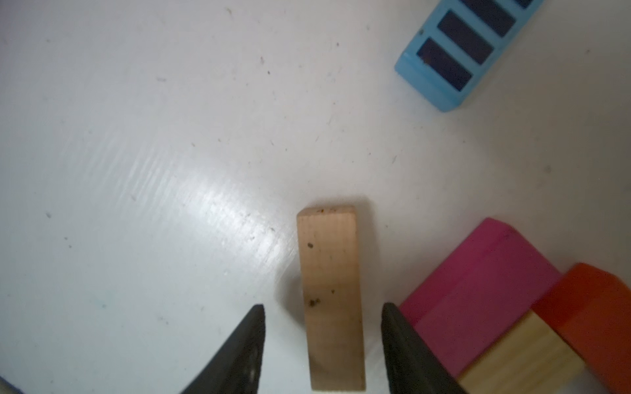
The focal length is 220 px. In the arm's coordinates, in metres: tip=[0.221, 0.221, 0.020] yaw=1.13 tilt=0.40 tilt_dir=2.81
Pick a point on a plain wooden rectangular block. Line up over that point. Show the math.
Plain wooden rectangular block: pixel (329, 273)
Going straight down, the gripper lands at: (320, 319)
Error right in the image ~ 0.004 m
Error up in the image ~ 0.020 m
Image right, in the arm's axes = (cos(yaw), sin(yaw)) = (cos(1.13), sin(1.13)) = (0.427, 0.904)
Image up, in the arm's axes = (-sin(yaw), cos(yaw)) = (-0.904, 0.427)
Move = error right * image right + error up * image up = 0.004 * (0.427, 0.904) + 0.020 * (-0.904, 0.427) = (-0.016, 0.012) m
Goal = tip + move = (0.221, 0.221) + (-0.016, 0.012) = (0.205, 0.233) m
Length of the move = sqrt((-0.016)**2 + 0.012**2) = 0.02000 m
Already lined up (within 0.02 m)? 0.02000 >= 0.02, so no
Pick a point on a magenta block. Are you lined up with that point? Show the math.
Magenta block: pixel (479, 289)
Going straight down, the gripper lands at: (320, 319)
Error right in the image ~ 0.066 m
Error up in the image ~ 0.015 m
Image right, in the arm's axes = (cos(yaw), sin(yaw)) = (cos(1.13), sin(1.13)) = (0.427, 0.904)
Image up, in the arm's axes = (-sin(yaw), cos(yaw)) = (-0.904, 0.427)
Move = error right * image right + error up * image up = 0.066 * (0.427, 0.904) + 0.015 * (-0.904, 0.427) = (0.015, 0.066) m
Goal = tip + move = (0.221, 0.221) + (0.015, 0.066) = (0.236, 0.287) m
Length of the move = sqrt(0.015**2 + 0.066**2) = 0.068 m
Lined up (within 0.02 m)? 0.068 >= 0.02, so no
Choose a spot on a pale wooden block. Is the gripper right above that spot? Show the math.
Pale wooden block: pixel (518, 355)
Going straight down, the gripper lands at: (320, 319)
Error right in the image ~ 0.083 m
Error up in the image ~ -0.011 m
Image right, in the arm's axes = (cos(yaw), sin(yaw)) = (cos(1.13), sin(1.13)) = (0.427, 0.904)
Image up, in the arm's axes = (-sin(yaw), cos(yaw)) = (-0.904, 0.427)
Move = error right * image right + error up * image up = 0.083 * (0.427, 0.904) + (-0.011) * (-0.904, 0.427) = (0.045, 0.070) m
Goal = tip + move = (0.221, 0.221) + (0.045, 0.070) = (0.266, 0.291) m
Length of the move = sqrt(0.045**2 + 0.070**2) = 0.083 m
Lined up (within 0.02 m)? 0.083 >= 0.02, so no
